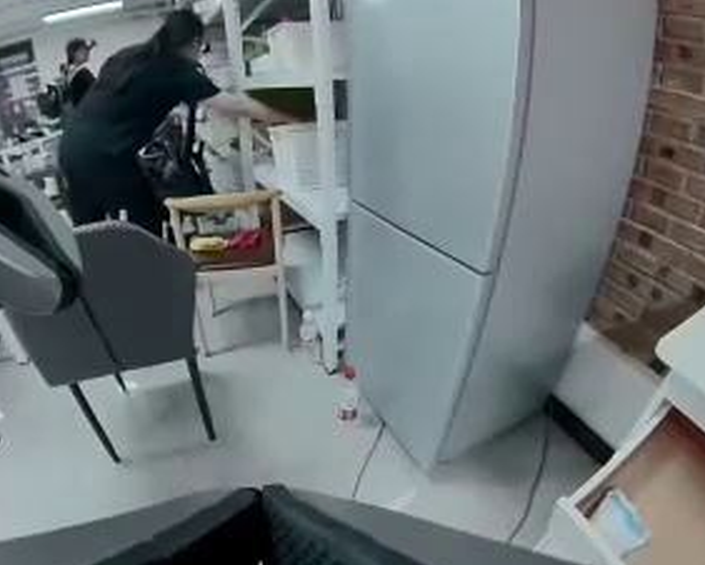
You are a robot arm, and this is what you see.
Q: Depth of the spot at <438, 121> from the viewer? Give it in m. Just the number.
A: 0.82
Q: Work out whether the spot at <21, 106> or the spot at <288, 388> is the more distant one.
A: spot at <21, 106>
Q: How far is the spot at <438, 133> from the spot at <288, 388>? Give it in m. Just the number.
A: 1.16
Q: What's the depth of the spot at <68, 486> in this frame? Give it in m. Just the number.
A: 1.00
